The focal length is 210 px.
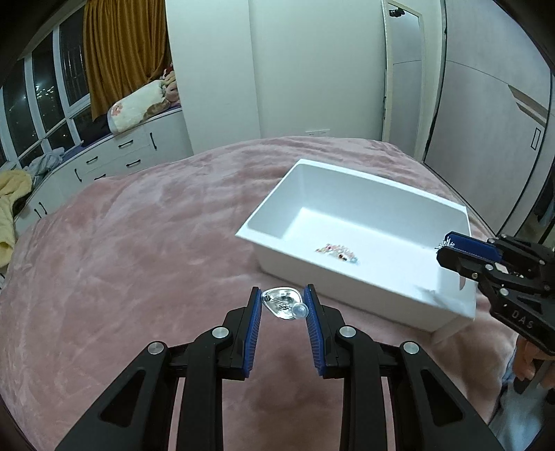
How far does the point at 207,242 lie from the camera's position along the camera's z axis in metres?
0.358

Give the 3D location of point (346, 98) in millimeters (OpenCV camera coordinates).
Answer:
(414, -875, 1065)

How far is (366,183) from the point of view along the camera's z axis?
29.9 cm

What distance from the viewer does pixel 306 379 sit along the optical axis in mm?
211

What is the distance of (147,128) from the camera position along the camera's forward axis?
1.091 metres

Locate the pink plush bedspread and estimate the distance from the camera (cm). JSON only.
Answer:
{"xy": [132, 264], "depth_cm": 32.3}

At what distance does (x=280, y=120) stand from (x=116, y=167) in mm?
1255

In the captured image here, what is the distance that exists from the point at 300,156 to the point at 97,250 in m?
0.524

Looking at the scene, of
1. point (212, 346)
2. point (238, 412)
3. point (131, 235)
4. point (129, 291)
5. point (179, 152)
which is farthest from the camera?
point (179, 152)

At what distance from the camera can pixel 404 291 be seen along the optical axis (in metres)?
0.175

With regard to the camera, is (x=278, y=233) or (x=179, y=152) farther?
(x=179, y=152)

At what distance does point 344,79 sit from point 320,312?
1373mm

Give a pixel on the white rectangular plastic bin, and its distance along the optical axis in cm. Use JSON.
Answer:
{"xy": [347, 286], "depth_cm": 23.2}

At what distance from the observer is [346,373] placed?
6.1cm

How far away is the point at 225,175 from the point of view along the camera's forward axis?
474 millimetres

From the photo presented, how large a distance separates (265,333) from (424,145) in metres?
1.913

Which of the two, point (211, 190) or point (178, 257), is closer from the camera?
point (178, 257)

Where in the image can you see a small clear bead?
(285,306)

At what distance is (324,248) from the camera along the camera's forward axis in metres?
0.339

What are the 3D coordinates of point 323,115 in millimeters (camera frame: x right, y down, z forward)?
(274, -765, 1144)
